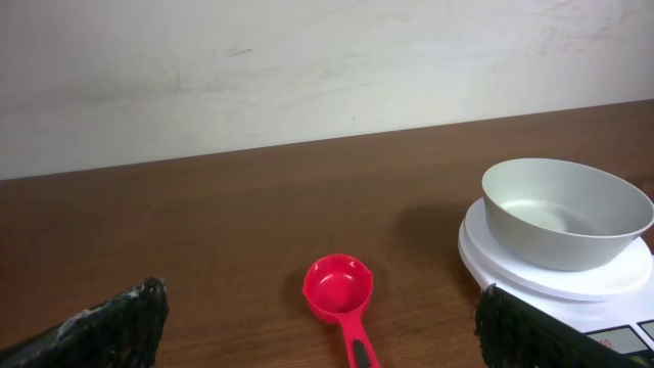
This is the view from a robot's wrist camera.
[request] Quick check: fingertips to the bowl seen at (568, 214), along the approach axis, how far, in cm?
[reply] Around 19.6 centimeters forward.
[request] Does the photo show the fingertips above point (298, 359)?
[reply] Yes.
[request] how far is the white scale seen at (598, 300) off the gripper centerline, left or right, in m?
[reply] Close to 0.206 meters right.
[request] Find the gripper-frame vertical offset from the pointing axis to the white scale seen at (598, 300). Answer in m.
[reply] Go 0.116 meters down.
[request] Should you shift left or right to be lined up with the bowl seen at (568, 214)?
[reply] Right, that's it.
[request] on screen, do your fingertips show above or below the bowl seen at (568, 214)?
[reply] In the camera image, the fingertips are below the bowl seen at (568, 214).
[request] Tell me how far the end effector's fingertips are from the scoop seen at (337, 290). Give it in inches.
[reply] My estimate: 8.7 inches.
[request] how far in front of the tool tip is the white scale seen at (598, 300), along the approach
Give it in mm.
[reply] Looks like 115 millimeters.
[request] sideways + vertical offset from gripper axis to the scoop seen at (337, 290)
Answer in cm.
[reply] You'd move 0.9 centimeters right and 15.1 centimeters down.
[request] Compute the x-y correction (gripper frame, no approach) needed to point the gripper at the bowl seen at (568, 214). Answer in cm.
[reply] Go 22.7 centimeters right and 8.9 centimeters down.
